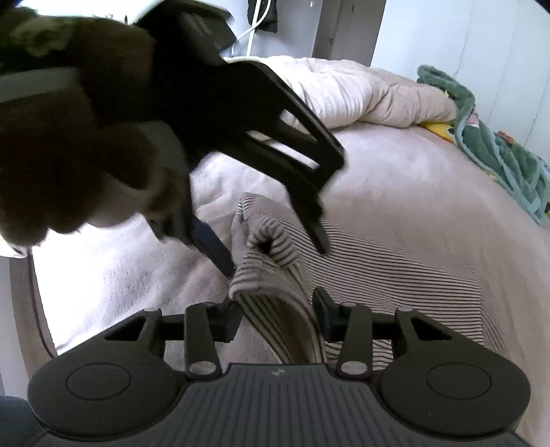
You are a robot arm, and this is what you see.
Operator: What is the distance between the camera and the bed located at 430,179? Round it.
Robot: 0.49 meters.
Operator: How far off is the point at 418,165 from whoever took this picture? Round it.
Robot: 0.53 meters.
Operator: Identify the one closer to the camera: the point at 117,268 or the point at 497,216.
Robot: The point at 117,268.
Operator: Tell me the distance from the viewpoint to the point at 319,302. Round it.
Robot: 0.11 meters.
Operator: Report the point-to-point distance between the bed located at 430,179 and the point at 97,350. Round it.
Robot: 0.60 meters.
Operator: What's the camera's distance to the point at 452,135? Round it.
Robot: 0.84 meters.
Operator: How far from the camera would you say the point at 97,350 is? Round it.
Robot: 0.05 meters.
